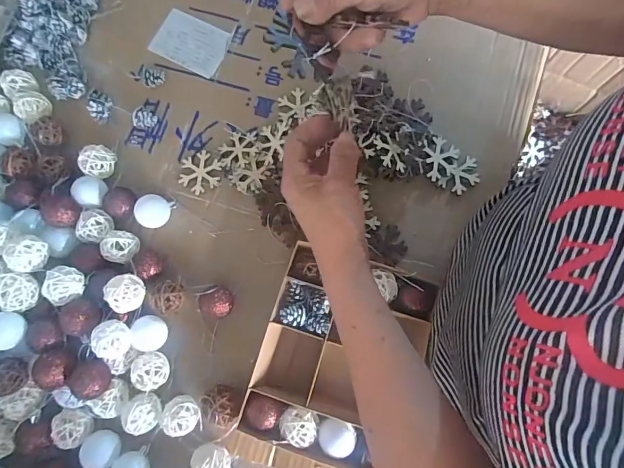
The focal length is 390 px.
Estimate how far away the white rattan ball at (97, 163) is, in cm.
46.6
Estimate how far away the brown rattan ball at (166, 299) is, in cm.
43.8
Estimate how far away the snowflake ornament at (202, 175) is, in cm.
48.0
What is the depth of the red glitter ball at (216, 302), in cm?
43.3
